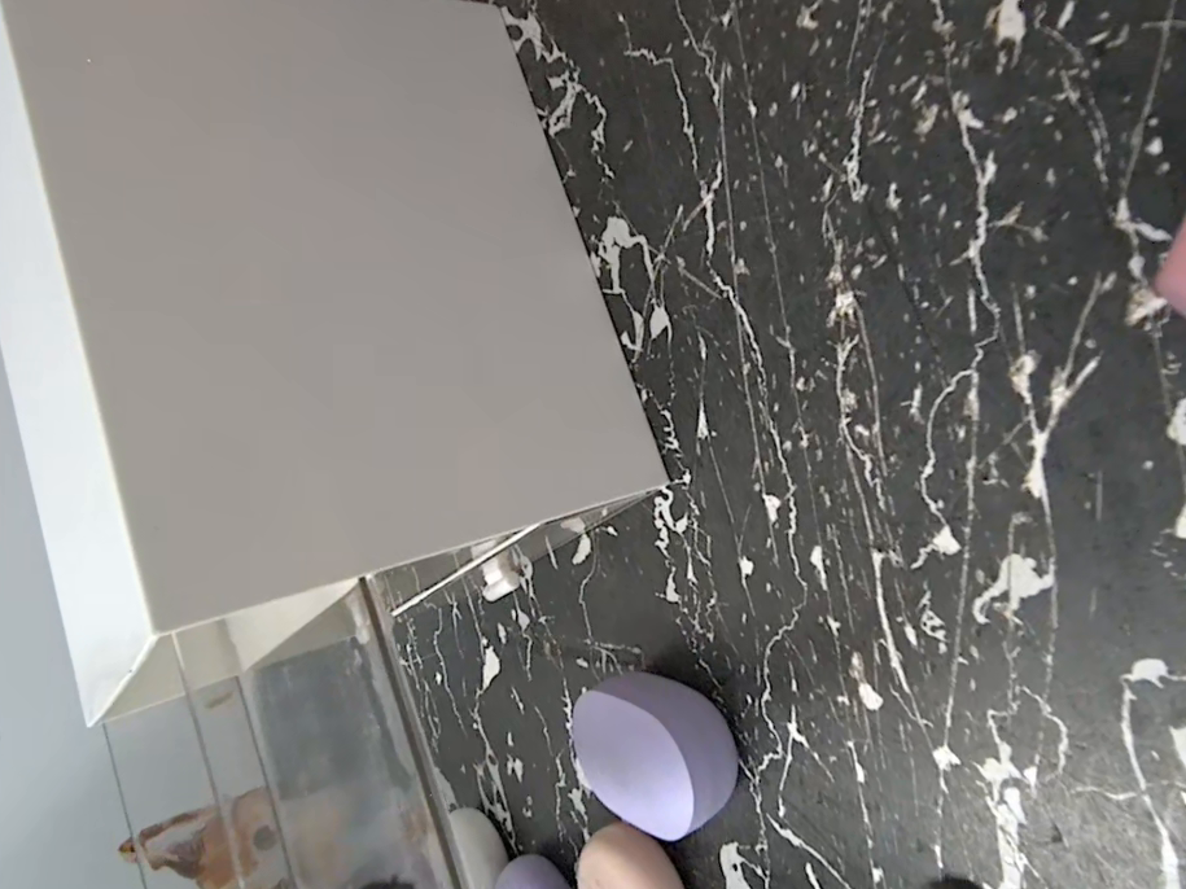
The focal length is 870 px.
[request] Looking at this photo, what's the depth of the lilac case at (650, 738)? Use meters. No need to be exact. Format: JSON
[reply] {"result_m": 0.27}
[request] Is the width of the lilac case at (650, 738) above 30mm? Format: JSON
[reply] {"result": true}
